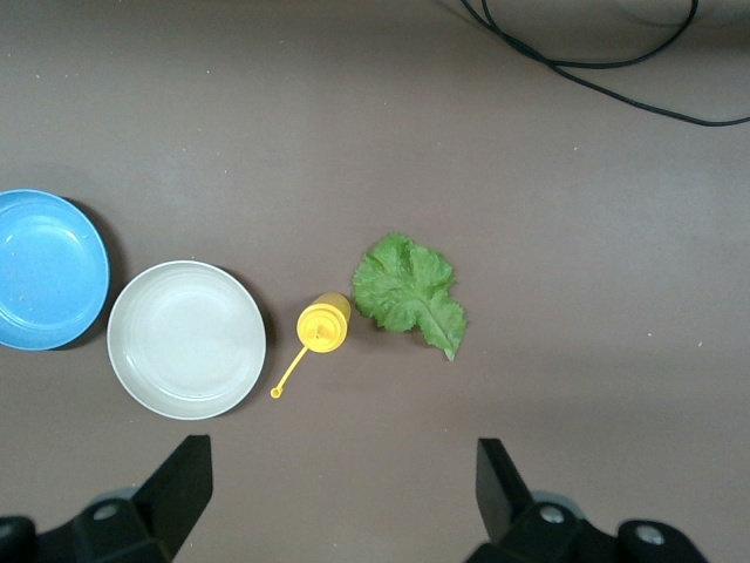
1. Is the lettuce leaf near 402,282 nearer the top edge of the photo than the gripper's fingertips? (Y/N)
Y
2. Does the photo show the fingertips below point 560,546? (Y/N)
N
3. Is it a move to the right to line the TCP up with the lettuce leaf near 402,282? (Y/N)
Y
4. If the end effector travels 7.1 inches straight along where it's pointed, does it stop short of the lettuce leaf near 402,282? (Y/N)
Y
